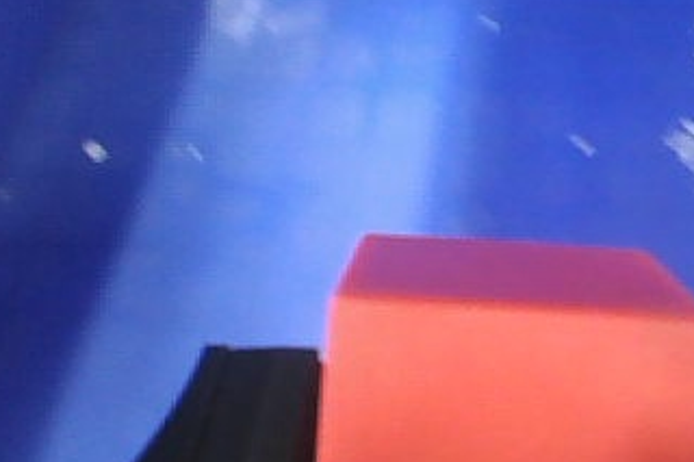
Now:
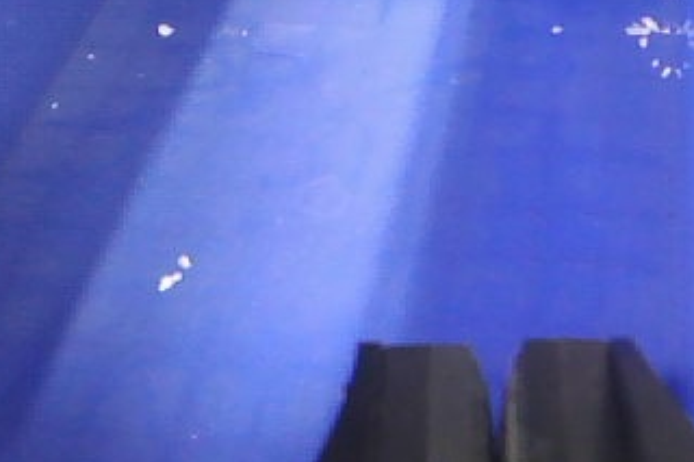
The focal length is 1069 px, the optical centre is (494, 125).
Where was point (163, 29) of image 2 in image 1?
[94, 150]
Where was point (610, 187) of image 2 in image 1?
hidden
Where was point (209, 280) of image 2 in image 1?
out of view
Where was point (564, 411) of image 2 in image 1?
on the gripper
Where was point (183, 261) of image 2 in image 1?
out of view
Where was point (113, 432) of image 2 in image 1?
out of view
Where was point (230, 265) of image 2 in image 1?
out of view
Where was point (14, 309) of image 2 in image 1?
out of view
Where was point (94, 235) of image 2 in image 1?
out of view
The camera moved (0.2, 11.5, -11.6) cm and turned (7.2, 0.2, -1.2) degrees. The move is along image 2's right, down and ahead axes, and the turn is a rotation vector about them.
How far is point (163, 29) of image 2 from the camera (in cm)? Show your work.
In image 1: (94, 150)
Lens distortion: small
Without the rotation = (94, 150) rotated by (-7.2, -0.2, 1.2) degrees = (84, 277)
Shift in y = 277 - 29 = 248 px
Pixels from centre = 277 - 125 = 152 px
Depth = (focal length * move down - pixels from centre * move ahead) / shift = (1069 * 11.5 - 152 * (-11.6)) / 248 = (12293.5 - (-1763.2)) / 248 = 14056.7 / 248 = 56.7 cm
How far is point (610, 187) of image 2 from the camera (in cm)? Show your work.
In image 1: hidden, so can't triangulate
Depth by eye ≈ 48.3 cm
